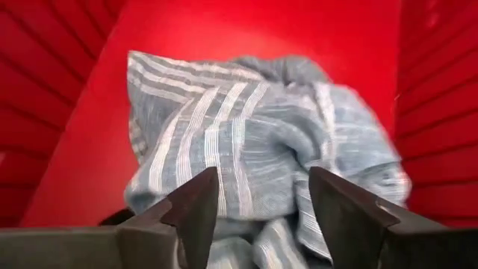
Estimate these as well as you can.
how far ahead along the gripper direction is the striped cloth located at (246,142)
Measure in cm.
5.8

